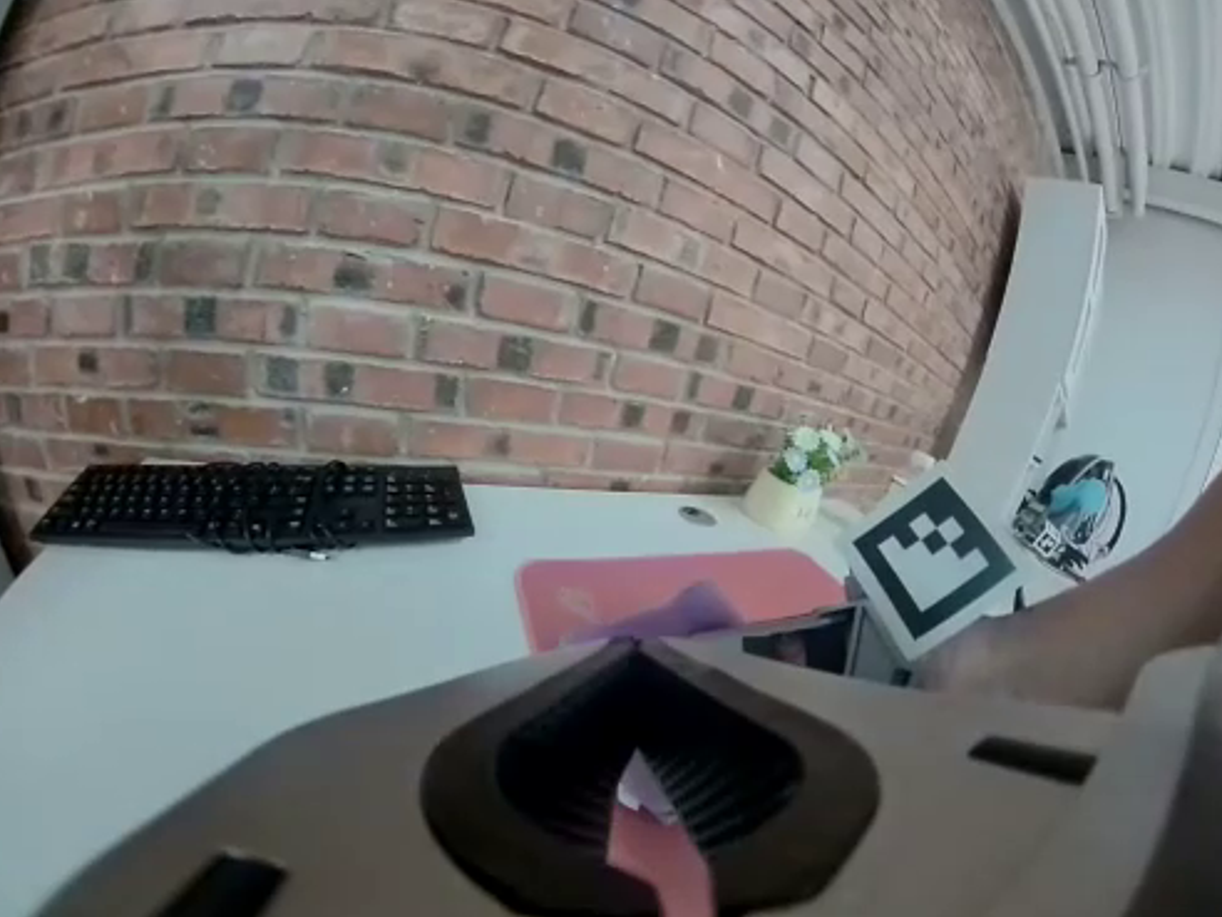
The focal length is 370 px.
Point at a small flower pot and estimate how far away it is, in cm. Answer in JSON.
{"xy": [773, 505], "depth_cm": 55.7}
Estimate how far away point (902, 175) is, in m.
0.55
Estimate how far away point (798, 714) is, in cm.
6.3
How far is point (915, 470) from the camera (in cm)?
56.4
